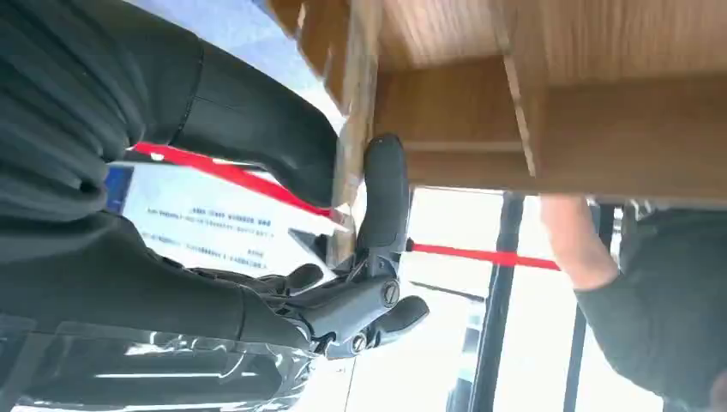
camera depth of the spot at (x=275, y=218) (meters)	3.69
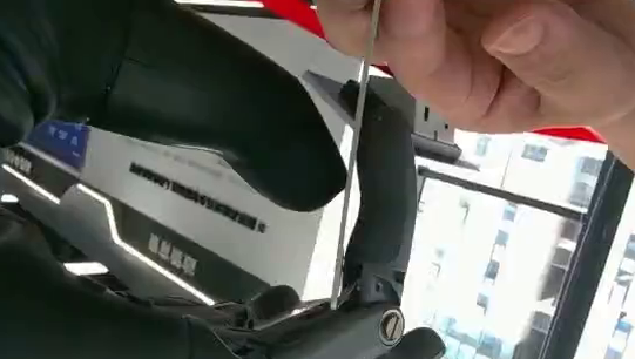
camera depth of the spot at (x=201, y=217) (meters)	4.14
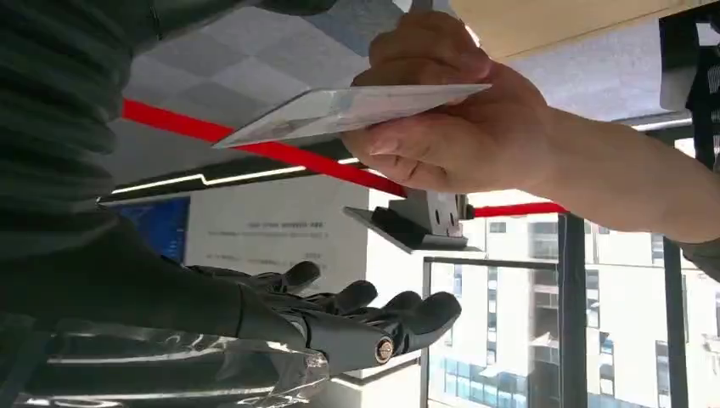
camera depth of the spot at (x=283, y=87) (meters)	2.57
